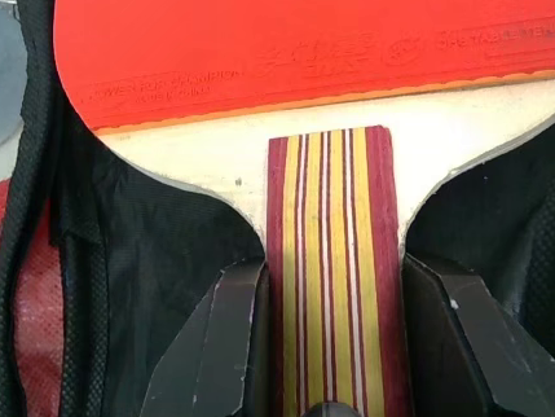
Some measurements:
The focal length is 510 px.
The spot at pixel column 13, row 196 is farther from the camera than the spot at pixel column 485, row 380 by 2.6 inches.
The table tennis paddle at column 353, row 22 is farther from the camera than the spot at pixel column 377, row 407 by 1.1 inches.
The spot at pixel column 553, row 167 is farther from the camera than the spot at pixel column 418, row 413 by 1.2 inches.
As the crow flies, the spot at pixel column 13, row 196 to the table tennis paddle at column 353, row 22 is 3.6 inches.
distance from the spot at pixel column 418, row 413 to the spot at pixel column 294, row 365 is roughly 0.8 inches
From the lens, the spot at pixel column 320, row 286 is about 3.4 inches away.
